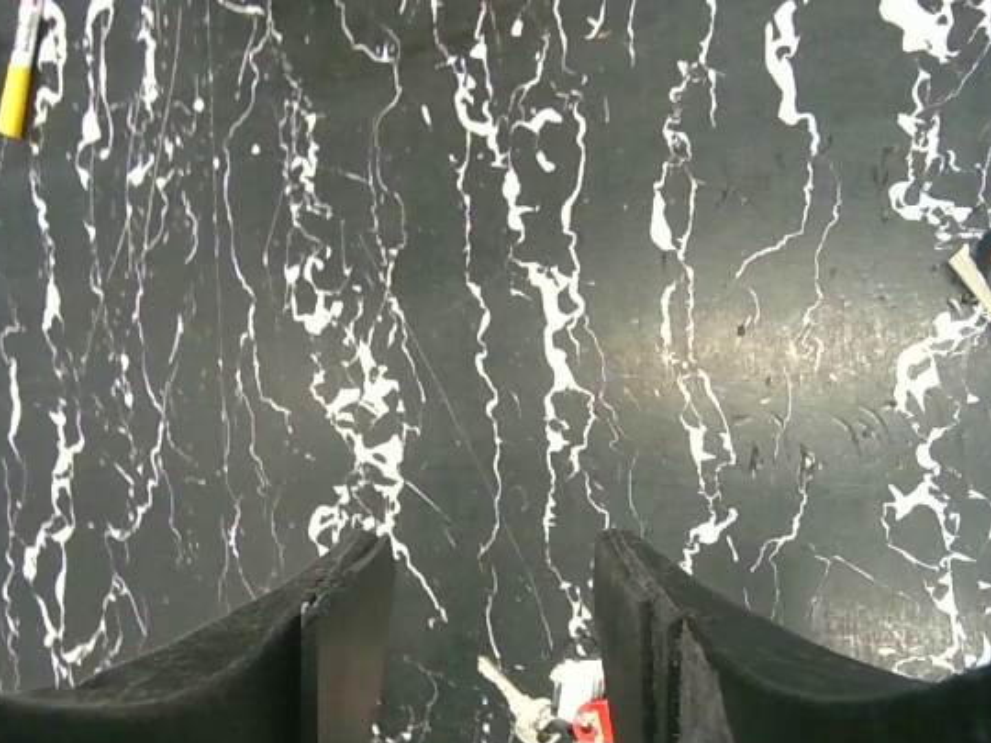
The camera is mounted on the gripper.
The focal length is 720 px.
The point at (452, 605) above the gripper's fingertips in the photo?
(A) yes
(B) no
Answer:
(B)
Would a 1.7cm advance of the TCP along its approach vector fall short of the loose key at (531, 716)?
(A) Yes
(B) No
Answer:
(A)
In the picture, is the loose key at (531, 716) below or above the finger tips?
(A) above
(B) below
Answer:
(B)
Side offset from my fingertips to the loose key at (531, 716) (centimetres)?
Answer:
Right 2.0cm.
